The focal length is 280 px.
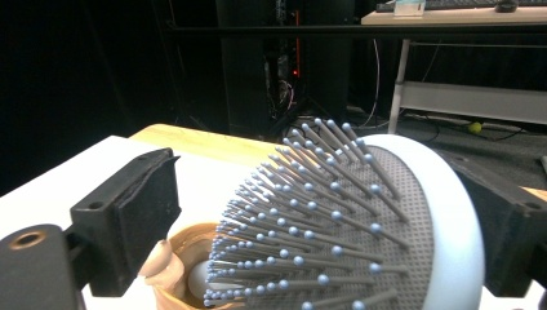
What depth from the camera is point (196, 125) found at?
60.50 inches

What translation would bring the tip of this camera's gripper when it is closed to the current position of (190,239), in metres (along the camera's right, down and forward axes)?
(-0.072, 0.058, 0.101)

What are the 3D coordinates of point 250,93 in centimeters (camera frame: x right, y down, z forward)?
(-11.7, -32.6, 149.7)

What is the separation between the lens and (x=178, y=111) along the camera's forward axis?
4.926 feet

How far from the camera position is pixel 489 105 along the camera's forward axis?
4.462 ft

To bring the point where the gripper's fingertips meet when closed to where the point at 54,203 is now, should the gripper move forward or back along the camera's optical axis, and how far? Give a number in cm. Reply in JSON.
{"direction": "forward", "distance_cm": 26.1}

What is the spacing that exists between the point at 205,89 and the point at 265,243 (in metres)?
1.40

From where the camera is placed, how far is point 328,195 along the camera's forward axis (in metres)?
0.09

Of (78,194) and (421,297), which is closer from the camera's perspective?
(421,297)

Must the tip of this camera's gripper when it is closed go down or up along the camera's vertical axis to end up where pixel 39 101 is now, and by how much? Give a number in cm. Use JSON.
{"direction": "up", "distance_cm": 20.1}

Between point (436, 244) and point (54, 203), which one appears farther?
point (54, 203)

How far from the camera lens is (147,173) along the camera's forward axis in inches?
3.31

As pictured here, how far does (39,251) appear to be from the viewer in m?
0.06

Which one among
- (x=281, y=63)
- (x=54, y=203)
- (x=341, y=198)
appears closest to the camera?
(x=341, y=198)

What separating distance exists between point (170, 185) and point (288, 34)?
1.02m

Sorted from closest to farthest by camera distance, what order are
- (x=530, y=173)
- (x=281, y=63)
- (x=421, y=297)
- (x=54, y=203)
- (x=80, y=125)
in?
(x=421, y=297) < (x=54, y=203) < (x=80, y=125) < (x=530, y=173) < (x=281, y=63)

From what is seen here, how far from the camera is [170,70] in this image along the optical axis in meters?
1.36

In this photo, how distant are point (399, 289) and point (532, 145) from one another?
2119 mm

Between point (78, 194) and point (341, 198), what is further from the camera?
point (78, 194)

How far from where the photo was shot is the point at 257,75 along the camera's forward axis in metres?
1.50

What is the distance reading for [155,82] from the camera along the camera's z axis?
1415mm

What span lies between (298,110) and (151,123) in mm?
929

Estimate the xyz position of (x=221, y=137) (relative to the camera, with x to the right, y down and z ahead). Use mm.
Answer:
(-96, -32, 525)

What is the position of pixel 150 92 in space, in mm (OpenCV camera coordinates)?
(-616, -314, 1405)

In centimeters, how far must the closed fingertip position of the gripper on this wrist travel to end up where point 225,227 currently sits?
4.2

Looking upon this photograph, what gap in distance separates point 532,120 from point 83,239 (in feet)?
5.88

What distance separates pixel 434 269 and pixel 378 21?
3.602 feet
